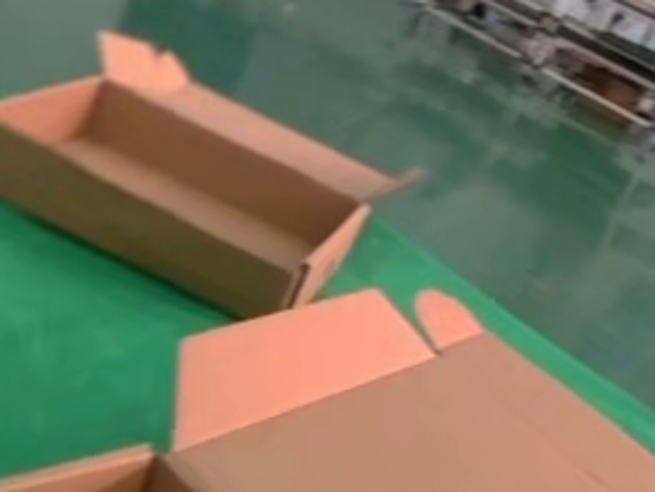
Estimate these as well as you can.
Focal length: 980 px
Estimate how far from the lens the surface at (x=488, y=490) is. (in centimetres) Just the number.
45.8

Estimate how far from the lens the surface at (x=148, y=313) is. (in centimetres) Just the number.
64.1

Estimate how far from the lens the surface at (x=433, y=325) is. (in centimetres) Just the number.
55.6

Estimate how far from the lens the surface at (x=278, y=101) is. (in centimetres) Just the number.
358.0

Estimate how far from the lens the surface at (x=346, y=216) is. (in centimetres) Just the number.
79.6

Estimate how far from the lens the surface at (x=518, y=433) is. (in centimetres) Just the number.
50.1

